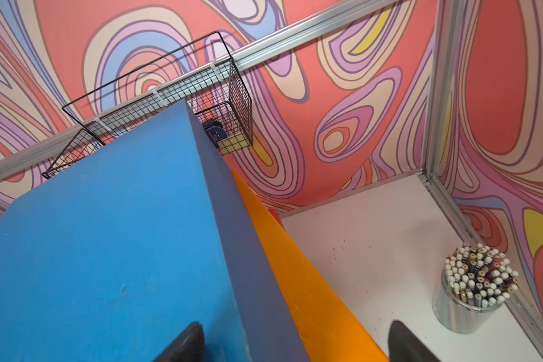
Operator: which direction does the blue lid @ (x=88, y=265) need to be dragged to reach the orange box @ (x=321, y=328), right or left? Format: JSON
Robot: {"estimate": "right"}
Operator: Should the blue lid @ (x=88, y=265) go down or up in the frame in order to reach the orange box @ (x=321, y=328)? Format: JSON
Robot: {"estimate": "down"}
